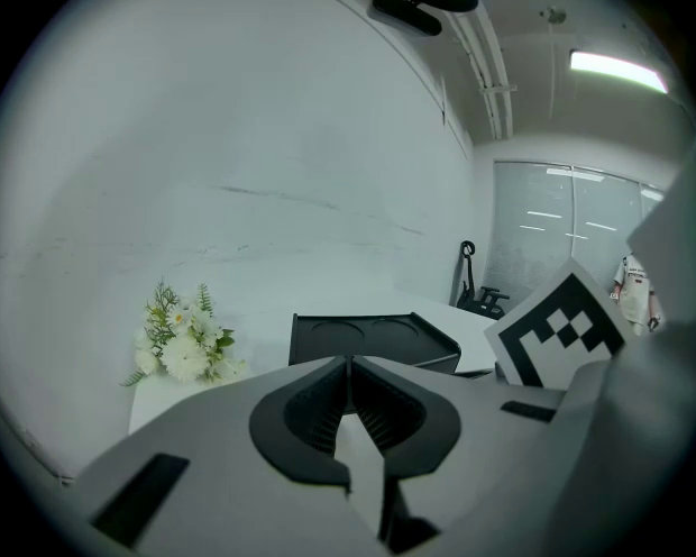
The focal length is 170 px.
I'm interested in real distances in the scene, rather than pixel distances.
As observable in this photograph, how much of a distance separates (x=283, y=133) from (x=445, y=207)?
3.873ft

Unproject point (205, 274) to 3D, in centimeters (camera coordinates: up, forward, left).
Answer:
(0.7, 29.2, 29.4)

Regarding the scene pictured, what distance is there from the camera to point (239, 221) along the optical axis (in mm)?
317

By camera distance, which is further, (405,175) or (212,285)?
(405,175)

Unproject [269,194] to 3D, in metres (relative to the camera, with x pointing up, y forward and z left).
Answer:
(0.191, 0.345, 0.178)

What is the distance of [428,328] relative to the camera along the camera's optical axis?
0.269 meters

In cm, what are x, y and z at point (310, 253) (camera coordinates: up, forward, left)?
(6.9, 45.6, 10.3)

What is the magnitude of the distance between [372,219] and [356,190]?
0.124 m

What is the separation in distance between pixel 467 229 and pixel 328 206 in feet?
6.734

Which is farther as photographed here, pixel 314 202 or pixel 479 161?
pixel 479 161

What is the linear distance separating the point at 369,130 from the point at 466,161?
5.645 ft

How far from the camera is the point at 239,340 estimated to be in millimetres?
278

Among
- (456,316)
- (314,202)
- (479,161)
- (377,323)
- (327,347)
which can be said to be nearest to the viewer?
(327,347)

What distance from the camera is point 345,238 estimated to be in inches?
20.80

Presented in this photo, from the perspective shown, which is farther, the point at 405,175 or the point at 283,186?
the point at 405,175

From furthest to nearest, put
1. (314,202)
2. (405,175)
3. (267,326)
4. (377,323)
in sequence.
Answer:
1. (405,175)
2. (314,202)
3. (267,326)
4. (377,323)

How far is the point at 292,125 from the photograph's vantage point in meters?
0.325

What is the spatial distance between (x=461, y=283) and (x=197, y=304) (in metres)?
2.405

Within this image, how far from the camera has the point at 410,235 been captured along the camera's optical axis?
2.665 ft

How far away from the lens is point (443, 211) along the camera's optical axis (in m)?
1.102

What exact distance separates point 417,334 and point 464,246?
6.345ft

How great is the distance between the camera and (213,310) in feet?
1.036

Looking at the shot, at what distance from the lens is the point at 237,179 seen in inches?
11.39
